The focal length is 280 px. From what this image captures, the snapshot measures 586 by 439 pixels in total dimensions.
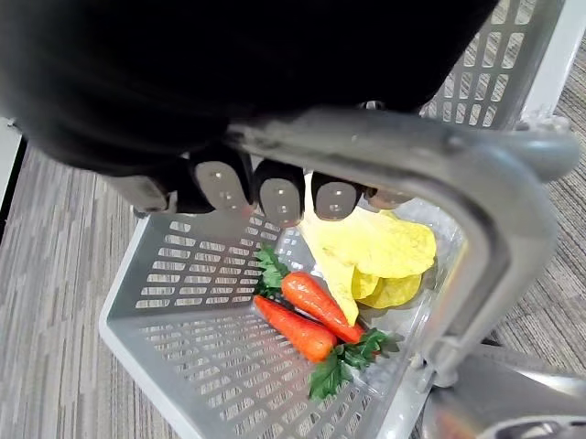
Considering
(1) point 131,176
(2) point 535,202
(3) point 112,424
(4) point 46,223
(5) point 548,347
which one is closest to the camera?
(2) point 535,202

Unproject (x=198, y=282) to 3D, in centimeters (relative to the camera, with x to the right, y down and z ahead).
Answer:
(-11.3, 6.7, 35.6)

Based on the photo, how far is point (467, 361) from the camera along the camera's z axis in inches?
7.40

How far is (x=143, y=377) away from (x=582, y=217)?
571 millimetres

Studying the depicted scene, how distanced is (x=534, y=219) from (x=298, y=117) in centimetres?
4.9

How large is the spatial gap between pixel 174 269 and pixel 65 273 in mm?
959

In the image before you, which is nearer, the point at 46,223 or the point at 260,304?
the point at 260,304

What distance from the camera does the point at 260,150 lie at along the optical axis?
0.067 meters

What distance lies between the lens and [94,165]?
0.062 meters

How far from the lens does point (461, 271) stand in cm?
7.0

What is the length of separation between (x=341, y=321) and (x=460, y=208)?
13.13 inches

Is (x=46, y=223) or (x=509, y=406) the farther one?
(x=46, y=223)

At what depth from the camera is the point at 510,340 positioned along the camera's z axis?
1.214 ft

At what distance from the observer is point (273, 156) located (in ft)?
0.220

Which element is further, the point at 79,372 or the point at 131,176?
the point at 79,372

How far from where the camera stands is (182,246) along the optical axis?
32.7cm

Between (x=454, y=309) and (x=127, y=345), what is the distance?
284mm

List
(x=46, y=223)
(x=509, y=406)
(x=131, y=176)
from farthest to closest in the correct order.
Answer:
1. (x=46, y=223)
2. (x=509, y=406)
3. (x=131, y=176)

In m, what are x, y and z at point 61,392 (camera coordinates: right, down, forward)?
(-0.695, 0.505, 0.848)

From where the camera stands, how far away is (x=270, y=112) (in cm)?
6.2

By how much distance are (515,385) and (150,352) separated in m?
0.292

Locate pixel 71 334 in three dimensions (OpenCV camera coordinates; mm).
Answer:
(-701, 341, 903)

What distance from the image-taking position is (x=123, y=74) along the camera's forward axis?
48mm
